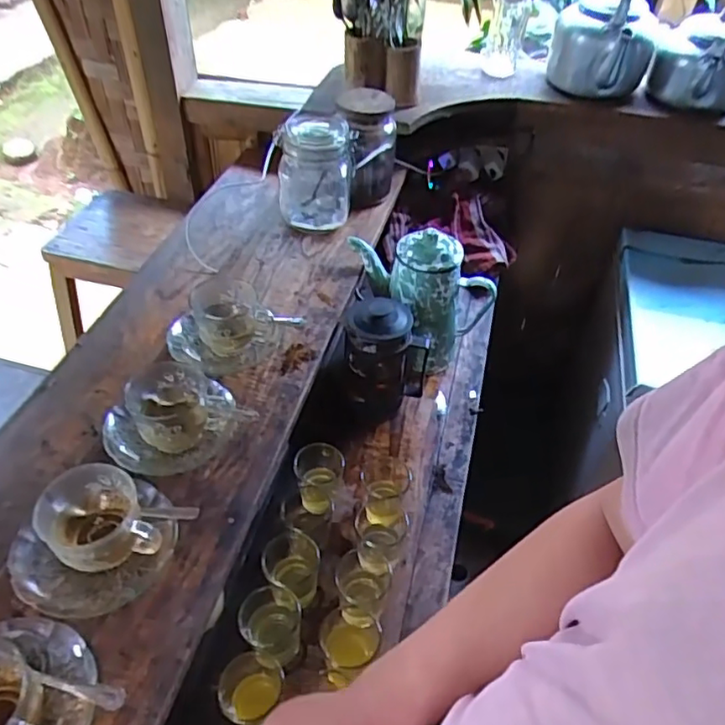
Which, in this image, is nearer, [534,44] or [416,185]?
[416,185]

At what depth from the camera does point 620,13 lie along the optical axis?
1045 millimetres

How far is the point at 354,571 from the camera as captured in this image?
685mm

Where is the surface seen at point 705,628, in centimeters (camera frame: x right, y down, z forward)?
(13.1, 10.1, 22.7)

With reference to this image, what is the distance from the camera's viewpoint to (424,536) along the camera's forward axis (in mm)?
729

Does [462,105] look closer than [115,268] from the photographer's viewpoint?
Yes

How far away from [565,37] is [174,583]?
1.158 metres

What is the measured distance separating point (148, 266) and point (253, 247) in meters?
0.322

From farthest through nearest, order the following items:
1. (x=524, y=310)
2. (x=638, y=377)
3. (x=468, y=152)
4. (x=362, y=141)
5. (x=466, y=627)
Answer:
1. (x=524, y=310)
2. (x=468, y=152)
3. (x=638, y=377)
4. (x=362, y=141)
5. (x=466, y=627)

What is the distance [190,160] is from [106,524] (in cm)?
107.6

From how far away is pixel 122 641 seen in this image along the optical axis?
0.500m

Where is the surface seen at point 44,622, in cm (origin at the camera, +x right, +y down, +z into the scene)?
(-26.2, 21.4, 49.1)

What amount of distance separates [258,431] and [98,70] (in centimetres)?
104.3

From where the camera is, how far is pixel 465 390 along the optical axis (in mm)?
910

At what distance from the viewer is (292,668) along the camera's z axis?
2.051 feet

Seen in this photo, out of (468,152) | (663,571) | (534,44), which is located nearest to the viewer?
(663,571)

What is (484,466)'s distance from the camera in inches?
61.46

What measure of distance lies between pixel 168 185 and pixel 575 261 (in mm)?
991

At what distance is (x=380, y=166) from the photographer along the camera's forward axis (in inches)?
38.58

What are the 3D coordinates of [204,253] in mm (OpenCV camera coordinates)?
(-289, -199, 1090)

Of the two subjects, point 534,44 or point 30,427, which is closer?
point 30,427

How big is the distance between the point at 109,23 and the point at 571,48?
92.1cm

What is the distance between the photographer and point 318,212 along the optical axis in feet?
3.074
